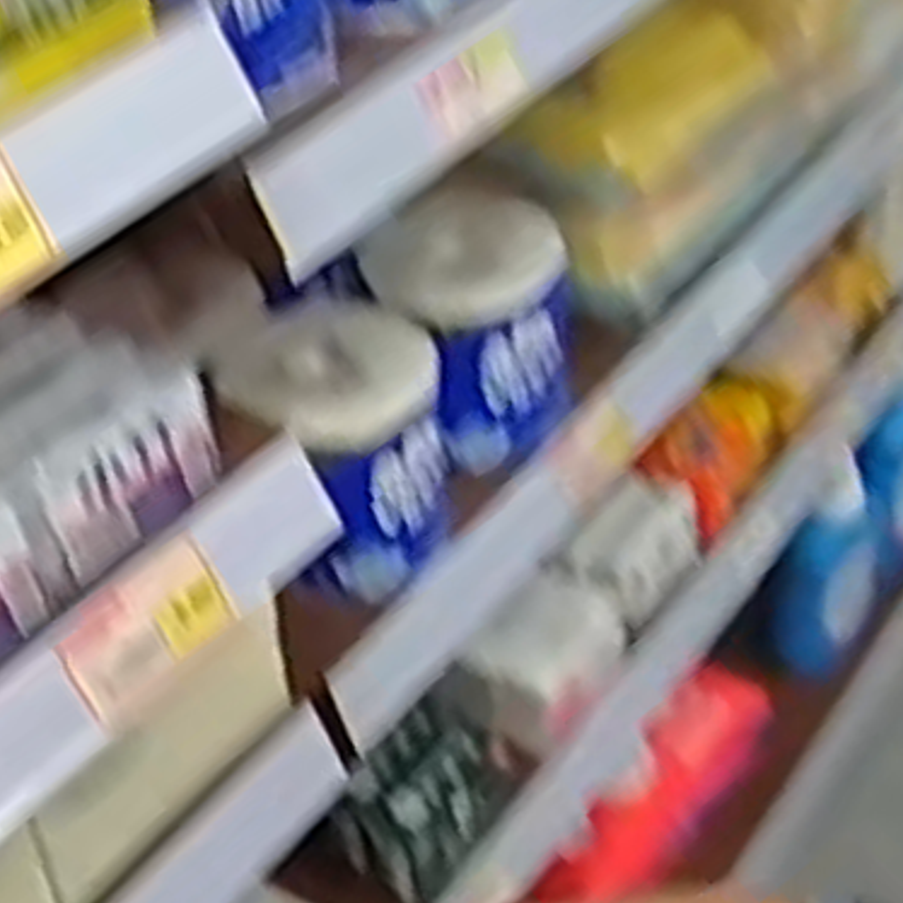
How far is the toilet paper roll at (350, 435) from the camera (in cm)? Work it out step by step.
Endpoints: (339, 297), (339, 592)
Real span ≈ 14.6 cm
Span in pixels = 592 − 297 = 295 px
Focal length ≈ 1680 px
Distance from the camera = focal length × real span ÷ span in pixels = 1680 × 14.6 ÷ 295 = 83.1 cm
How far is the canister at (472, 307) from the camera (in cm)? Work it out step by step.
Endpoints: (407, 205), (536, 449)
Real span ≈ 14.9 cm
Span in pixels = √((536 − 407)² + (449 − 205)²) = 276 px
Distance from the camera = focal length × real span ÷ span in pixels = 1680 × 14.9 ÷ 276 = 90.7 cm
